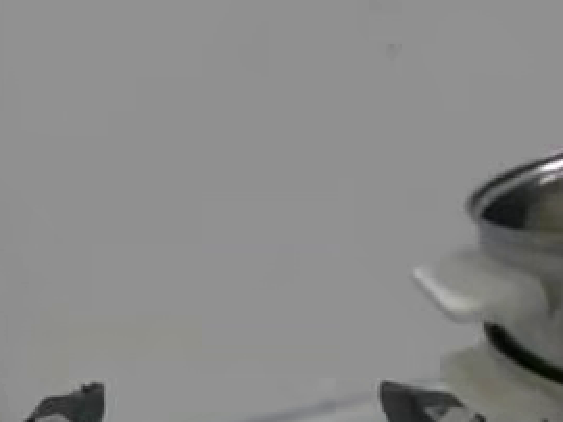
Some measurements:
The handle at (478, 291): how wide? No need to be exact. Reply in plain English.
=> roughly 2 inches
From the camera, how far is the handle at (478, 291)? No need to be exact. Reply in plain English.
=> 13 inches from the camera.
